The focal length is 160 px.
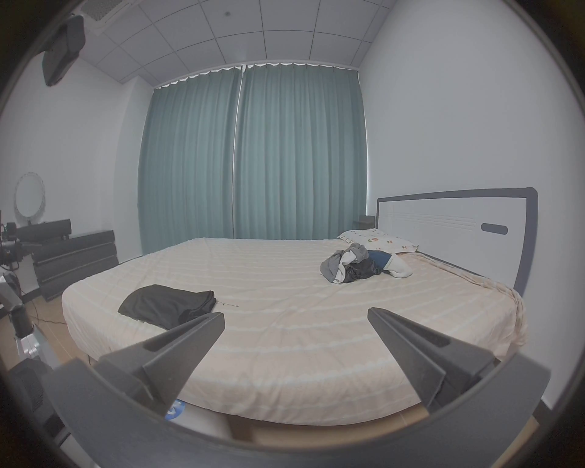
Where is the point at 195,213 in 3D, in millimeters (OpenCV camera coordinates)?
(-1275, -281, 1872)

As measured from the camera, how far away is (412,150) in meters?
0.998

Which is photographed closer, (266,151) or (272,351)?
(272,351)

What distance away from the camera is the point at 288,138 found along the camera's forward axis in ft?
5.761

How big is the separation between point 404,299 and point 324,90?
2.482m

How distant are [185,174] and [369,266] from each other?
2295mm

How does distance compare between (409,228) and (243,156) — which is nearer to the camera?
(409,228)

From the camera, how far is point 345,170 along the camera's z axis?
1835mm

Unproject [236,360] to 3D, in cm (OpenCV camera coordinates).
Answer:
(-11.7, 26.4, 26.6)

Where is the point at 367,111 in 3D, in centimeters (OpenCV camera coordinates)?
(97.8, -159.3, 161.7)

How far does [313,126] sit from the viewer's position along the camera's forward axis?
1.734 m

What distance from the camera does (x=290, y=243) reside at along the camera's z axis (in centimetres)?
147.0

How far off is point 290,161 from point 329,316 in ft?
5.830

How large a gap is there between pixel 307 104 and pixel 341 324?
91.54 inches

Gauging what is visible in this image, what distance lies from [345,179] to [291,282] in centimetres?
164.7

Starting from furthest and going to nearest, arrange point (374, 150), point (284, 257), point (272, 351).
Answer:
point (374, 150) → point (284, 257) → point (272, 351)

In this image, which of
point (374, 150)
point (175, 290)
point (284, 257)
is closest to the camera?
point (175, 290)

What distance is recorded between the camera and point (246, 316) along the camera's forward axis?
16.52 inches

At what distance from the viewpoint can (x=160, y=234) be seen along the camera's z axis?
1895mm

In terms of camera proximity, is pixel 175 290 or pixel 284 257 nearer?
pixel 175 290

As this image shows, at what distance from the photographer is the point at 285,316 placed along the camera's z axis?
426 mm

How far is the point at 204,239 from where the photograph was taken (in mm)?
1544

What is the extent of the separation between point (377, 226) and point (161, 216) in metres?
2.810
